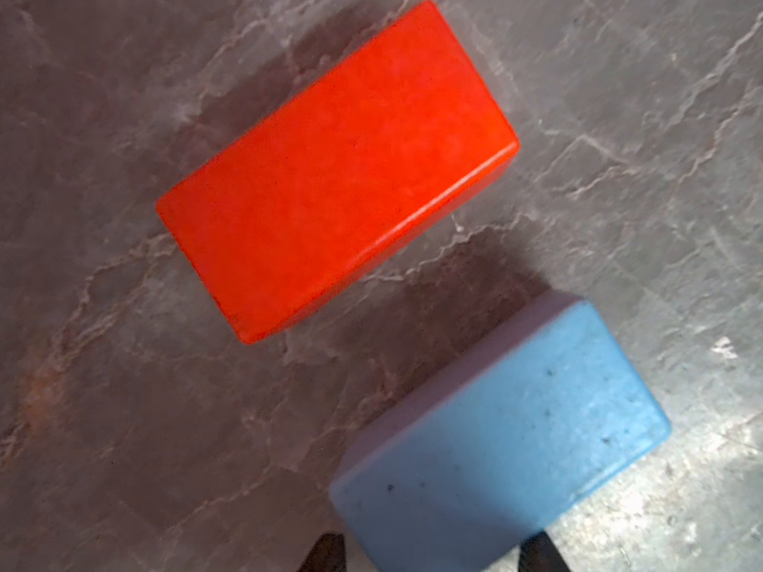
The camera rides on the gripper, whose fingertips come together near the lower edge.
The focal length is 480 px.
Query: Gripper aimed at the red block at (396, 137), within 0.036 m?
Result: Nope
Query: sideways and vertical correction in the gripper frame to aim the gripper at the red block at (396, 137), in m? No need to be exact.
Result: Left 0.01 m, up 0.07 m
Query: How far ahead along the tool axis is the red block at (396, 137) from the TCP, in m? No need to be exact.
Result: Approx. 0.02 m
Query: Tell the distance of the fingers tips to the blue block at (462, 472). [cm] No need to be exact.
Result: Approx. 2 cm
